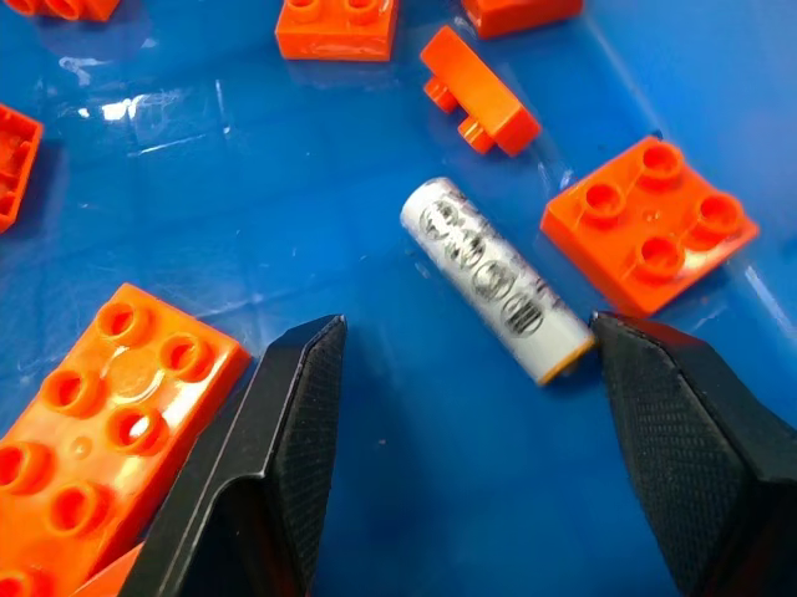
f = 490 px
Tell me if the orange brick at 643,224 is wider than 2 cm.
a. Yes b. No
a. Yes
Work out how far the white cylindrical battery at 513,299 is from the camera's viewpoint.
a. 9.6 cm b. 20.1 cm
a. 9.6 cm
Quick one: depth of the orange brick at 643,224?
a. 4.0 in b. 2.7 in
a. 4.0 in
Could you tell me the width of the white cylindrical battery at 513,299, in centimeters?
1.4 cm
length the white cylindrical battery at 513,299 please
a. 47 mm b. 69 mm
a. 47 mm
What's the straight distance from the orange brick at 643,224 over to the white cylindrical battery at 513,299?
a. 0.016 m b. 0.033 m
b. 0.033 m
